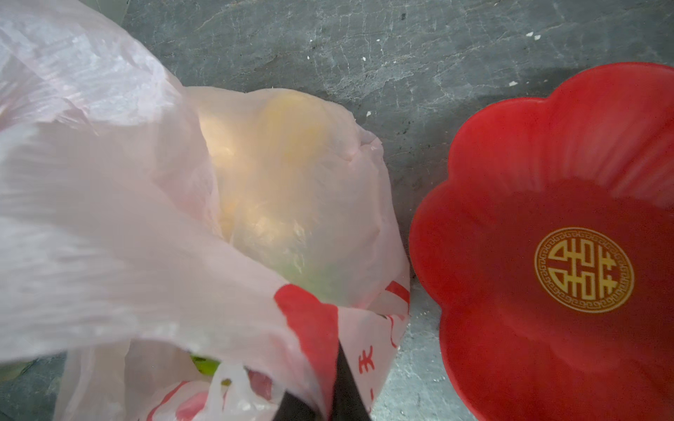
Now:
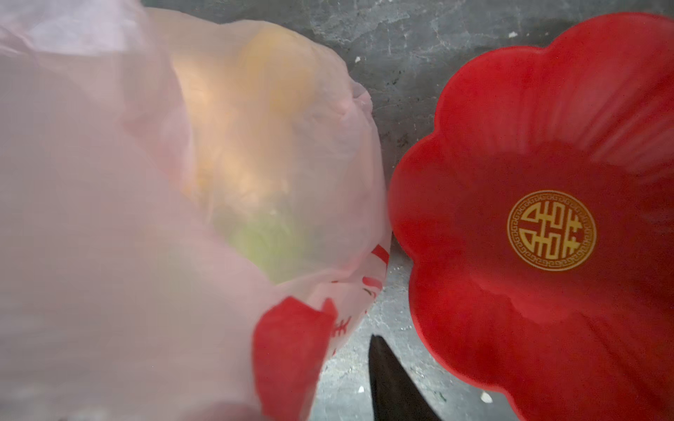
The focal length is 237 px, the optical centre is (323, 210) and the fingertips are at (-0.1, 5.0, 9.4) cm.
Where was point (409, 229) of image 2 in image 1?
[433, 272]
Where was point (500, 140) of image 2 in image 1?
[515, 180]
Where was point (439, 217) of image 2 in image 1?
[462, 258]
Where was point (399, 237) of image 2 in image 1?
[424, 281]
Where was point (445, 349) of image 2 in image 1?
[485, 403]
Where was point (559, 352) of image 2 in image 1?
[615, 406]
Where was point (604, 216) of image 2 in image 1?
[638, 252]
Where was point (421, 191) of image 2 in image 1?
[441, 233]
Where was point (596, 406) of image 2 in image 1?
out of view
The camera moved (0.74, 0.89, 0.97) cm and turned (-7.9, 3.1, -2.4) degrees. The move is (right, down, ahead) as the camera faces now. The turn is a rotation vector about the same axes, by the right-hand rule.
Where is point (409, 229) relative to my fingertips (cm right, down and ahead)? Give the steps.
Same point in image 1: (433, 272)
Lens distortion: small, but non-square pixels can throw off triangulation
Depth ≈ 17.2 cm
Right of the camera = (x - centre x) × depth / focal length = (409 - 323) × 17.2 / 237 = 6.2 cm
Down from the camera = (y - centre y) × depth / focal length = (229 - 210) × 17.2 / 237 = 1.4 cm
Offset = (right, down, depth) - fingertips = (6.2, 1.4, 17.2) - (-0.1, 5.0, 9.4) = (6.3, -3.6, 7.8) cm
Between the fingers? no
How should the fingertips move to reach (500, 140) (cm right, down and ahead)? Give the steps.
Same point in image 1: (515, 180)
Lens distortion: small, but non-square pixels can throw off triangulation
Depth ≈ 19.8 cm
Right of the camera ≈ 14.9 cm
Down from the camera ≈ -5.5 cm
Offset = (right, down, depth) - fingertips = (14.9, -5.5, 19.8) - (-0.1, 5.0, 9.4) = (15.0, -10.5, 10.4) cm
Between the fingers? no
